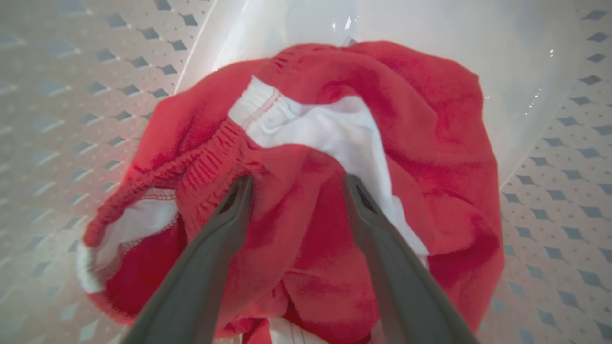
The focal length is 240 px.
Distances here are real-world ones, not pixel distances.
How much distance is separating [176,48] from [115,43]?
0.100ft

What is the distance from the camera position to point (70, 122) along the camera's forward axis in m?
0.092

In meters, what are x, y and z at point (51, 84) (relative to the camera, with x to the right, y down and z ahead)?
(-0.091, -0.029, 0.078)

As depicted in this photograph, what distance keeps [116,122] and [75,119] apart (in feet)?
0.067

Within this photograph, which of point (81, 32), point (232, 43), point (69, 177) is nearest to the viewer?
point (81, 32)

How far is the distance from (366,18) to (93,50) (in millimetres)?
128

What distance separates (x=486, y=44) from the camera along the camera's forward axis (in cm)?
12.9

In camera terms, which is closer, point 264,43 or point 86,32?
point 86,32

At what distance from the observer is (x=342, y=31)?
0.130m

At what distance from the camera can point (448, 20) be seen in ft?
0.411

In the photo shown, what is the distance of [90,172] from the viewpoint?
112mm

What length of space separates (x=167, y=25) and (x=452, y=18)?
0.489 ft

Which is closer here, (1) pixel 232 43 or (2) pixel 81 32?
(2) pixel 81 32

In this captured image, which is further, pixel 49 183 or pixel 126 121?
pixel 126 121

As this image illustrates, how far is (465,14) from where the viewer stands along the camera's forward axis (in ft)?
0.405

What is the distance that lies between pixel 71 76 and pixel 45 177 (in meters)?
0.045

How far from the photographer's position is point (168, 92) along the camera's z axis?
130 millimetres

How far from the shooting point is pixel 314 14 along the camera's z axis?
0.126 metres

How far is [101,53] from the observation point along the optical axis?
0.090 meters

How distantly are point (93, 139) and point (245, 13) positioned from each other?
0.099 metres

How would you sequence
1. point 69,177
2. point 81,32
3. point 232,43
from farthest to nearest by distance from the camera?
point 232,43
point 69,177
point 81,32

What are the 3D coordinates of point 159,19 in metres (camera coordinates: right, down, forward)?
(-0.068, -0.068, 0.105)

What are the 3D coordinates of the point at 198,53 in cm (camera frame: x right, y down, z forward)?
(-5.9, -6.2, 12.6)
